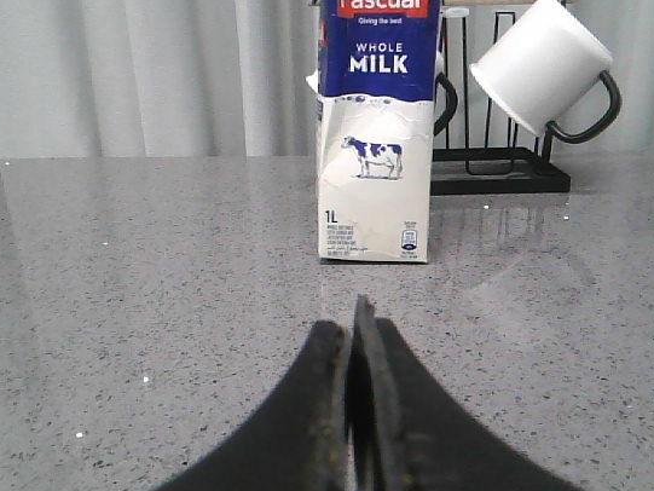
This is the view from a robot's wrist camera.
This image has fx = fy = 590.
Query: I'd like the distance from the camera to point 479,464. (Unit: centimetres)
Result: Roughly 7.2 cm
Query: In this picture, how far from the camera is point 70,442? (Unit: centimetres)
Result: Roughly 25.2 cm
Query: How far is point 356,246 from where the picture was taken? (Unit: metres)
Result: Roughly 0.401 m
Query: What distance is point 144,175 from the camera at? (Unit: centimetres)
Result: Roughly 63.7 cm
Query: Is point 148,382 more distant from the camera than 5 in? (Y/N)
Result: Y
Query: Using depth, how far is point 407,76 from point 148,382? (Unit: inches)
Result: Roughly 8.8 in
